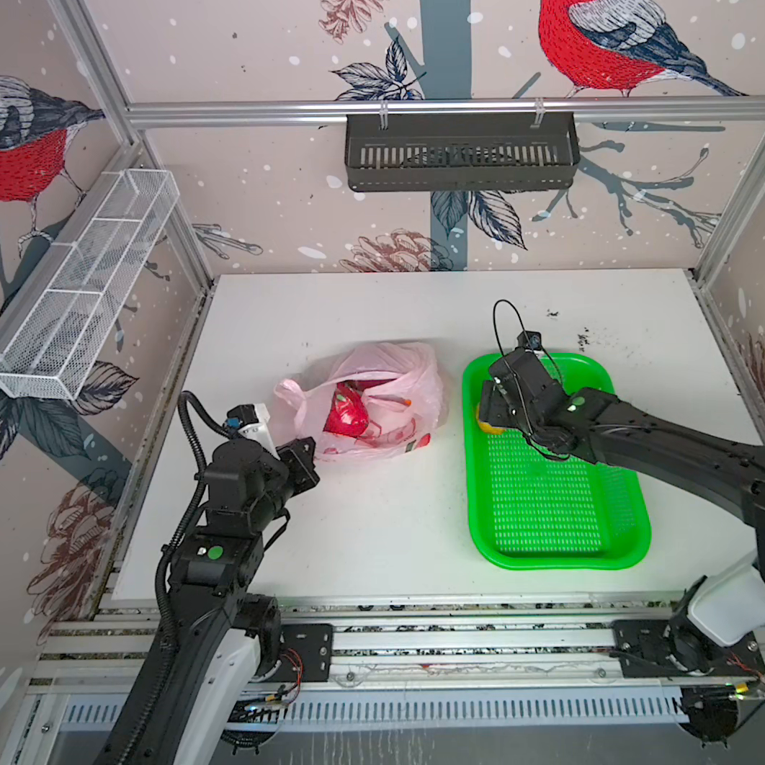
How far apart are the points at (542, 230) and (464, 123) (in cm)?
36.0
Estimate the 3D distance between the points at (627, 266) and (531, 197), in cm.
32.3
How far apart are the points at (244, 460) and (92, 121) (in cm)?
70.2
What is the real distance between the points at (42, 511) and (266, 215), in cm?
68.0
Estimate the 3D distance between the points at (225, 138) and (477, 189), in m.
0.52
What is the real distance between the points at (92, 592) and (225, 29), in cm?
95.5
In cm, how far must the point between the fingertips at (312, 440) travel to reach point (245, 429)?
13.1
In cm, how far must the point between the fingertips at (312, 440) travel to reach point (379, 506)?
17.7
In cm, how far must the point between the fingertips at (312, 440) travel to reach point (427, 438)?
18.5
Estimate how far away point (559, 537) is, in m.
0.85
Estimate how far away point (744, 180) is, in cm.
108.6
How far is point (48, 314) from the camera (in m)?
0.73
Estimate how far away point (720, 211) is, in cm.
116.4
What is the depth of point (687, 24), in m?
0.88
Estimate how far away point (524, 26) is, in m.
0.89
